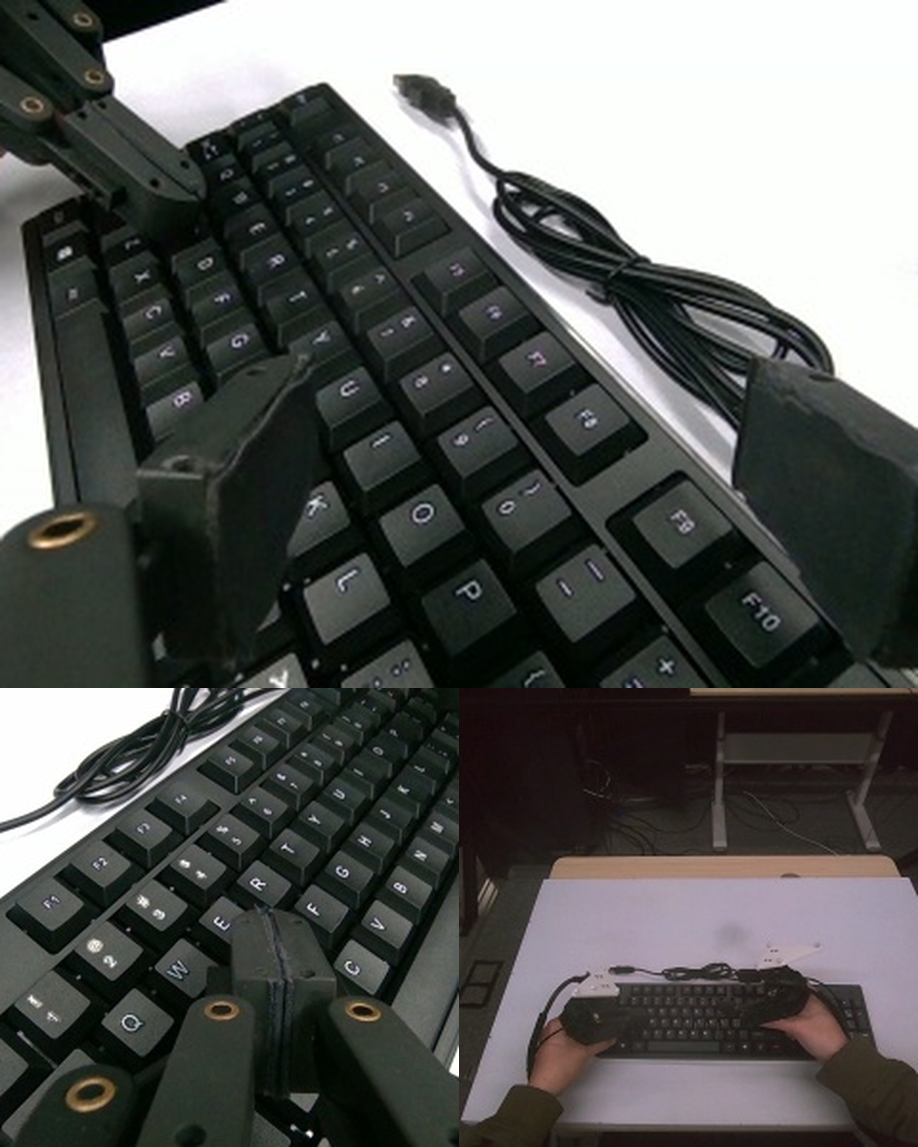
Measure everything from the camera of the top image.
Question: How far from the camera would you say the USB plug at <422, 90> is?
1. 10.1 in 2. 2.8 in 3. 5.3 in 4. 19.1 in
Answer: 1

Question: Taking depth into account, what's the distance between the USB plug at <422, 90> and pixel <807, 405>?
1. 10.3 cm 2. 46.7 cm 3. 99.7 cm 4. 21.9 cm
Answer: 4

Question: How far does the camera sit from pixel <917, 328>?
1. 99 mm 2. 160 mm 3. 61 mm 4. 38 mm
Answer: 2

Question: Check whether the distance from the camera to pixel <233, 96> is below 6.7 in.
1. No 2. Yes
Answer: 1

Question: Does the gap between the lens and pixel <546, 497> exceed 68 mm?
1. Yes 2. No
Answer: 1

